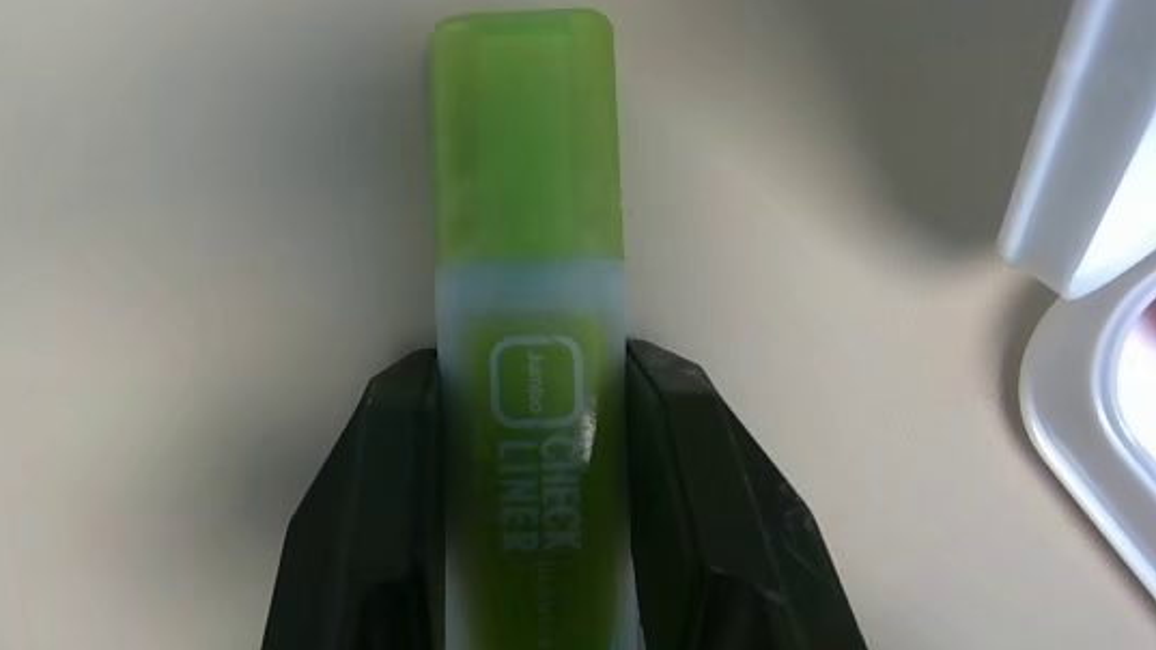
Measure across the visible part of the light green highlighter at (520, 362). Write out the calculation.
Physical span ≈ 2.2 cm
Edges: (440, 365), (623, 360)
Span in the image = sqrt((623 - 440)^2 + (365 - 360)^2) = 183 px
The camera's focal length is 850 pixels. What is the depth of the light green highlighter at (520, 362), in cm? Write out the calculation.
Depth = focal length * physical span / span in the image = 850 * 2.2 / 183 = 10.2 cm
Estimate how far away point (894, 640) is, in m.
0.115
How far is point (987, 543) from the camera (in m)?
0.113
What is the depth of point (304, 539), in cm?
8.1
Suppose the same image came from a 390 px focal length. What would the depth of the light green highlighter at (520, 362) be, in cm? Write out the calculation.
Depth = focal length * physical span / span in the image = 390 * 2.2 / 183 = 4.7 cm
